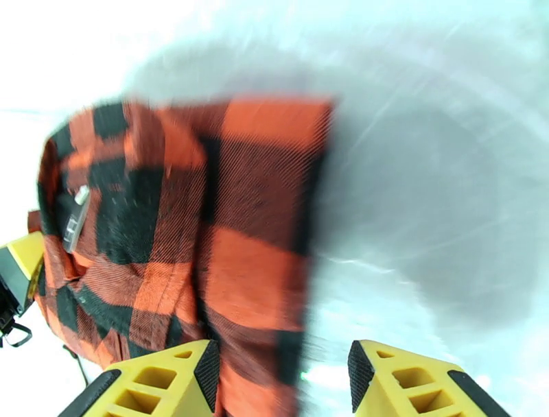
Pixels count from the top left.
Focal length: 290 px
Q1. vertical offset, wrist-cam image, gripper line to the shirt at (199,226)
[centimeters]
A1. 1.7 cm up

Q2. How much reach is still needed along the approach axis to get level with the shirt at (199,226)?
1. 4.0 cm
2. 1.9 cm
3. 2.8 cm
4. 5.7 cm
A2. 4

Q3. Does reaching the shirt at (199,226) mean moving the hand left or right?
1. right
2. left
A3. 2

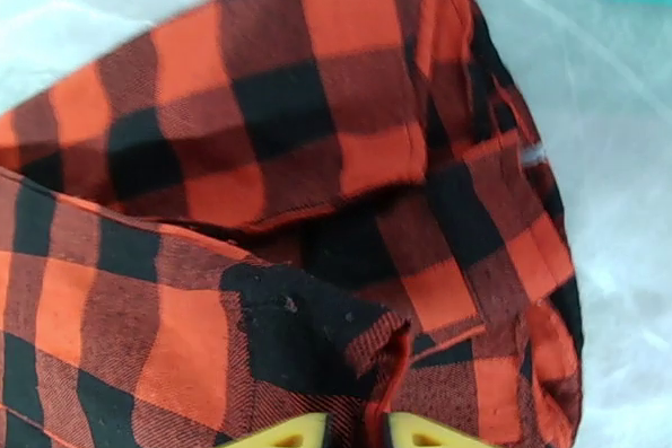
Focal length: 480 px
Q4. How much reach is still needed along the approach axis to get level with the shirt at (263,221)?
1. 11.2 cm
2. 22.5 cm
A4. 1

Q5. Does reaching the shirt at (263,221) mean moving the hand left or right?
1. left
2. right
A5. 1

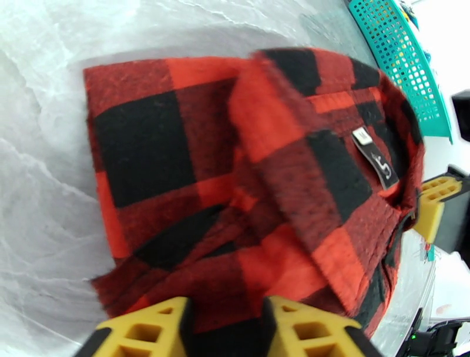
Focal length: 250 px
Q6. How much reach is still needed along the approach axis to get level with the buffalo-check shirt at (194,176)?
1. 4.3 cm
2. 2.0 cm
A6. 1

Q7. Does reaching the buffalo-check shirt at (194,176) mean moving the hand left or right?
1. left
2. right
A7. 1

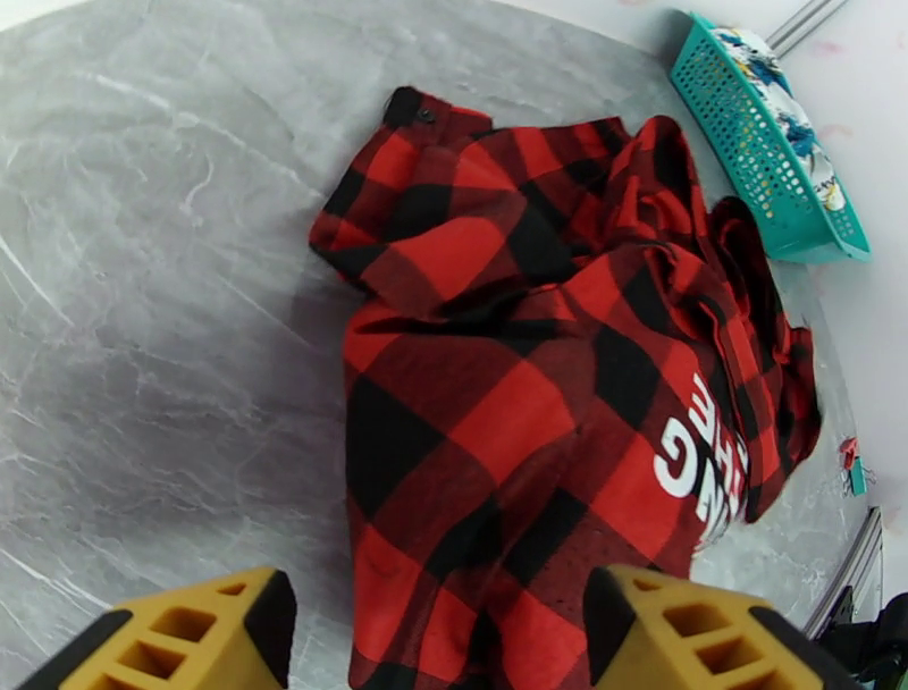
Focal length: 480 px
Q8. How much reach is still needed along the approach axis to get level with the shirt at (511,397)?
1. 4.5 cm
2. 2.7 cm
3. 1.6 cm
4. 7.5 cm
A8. 4

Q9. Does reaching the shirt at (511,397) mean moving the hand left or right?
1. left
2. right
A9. 2

